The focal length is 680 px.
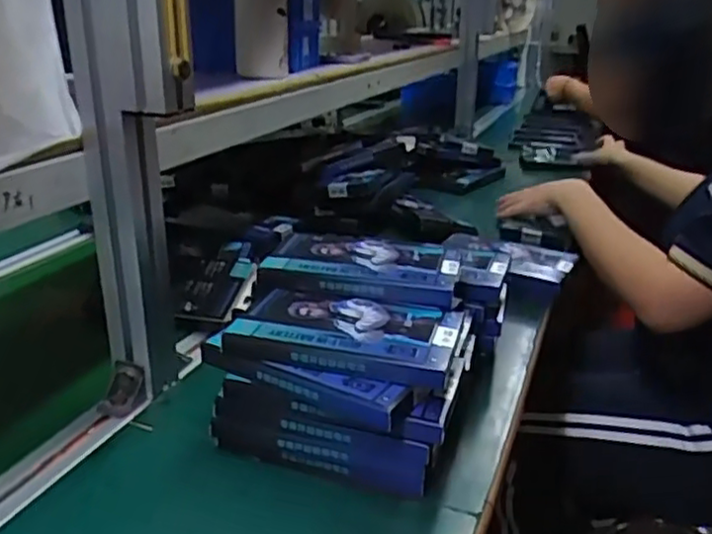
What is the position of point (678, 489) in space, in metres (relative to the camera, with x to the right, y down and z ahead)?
(0.441, 0.305, 0.933)

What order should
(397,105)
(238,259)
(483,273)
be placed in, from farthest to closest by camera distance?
(397,105), (238,259), (483,273)

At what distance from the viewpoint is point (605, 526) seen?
1.338 meters

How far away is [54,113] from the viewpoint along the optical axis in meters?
0.379

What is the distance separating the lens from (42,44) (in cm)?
35.5

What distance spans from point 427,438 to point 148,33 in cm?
34.0

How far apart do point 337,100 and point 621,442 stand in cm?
61.4

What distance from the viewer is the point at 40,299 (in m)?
0.838

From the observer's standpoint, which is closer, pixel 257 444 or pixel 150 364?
pixel 257 444

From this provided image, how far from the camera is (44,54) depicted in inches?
14.13

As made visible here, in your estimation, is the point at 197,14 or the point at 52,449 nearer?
the point at 52,449

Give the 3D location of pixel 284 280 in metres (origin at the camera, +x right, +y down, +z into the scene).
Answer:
(-0.061, 0.011, 0.576)

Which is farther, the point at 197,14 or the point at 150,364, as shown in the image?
the point at 197,14

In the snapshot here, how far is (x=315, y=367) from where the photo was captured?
480mm

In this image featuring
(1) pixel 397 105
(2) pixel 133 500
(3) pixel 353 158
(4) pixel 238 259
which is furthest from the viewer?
(1) pixel 397 105

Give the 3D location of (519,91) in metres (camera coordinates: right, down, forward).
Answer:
(0.539, -0.578, 2.249)

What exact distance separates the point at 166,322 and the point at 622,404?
2.159 feet

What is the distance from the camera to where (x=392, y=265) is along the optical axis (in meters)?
0.582

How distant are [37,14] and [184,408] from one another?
0.340m

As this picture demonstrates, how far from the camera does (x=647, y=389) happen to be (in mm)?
954

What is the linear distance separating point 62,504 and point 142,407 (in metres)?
0.113

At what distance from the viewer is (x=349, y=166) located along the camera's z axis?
1023mm

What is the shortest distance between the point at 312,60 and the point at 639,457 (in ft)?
2.366
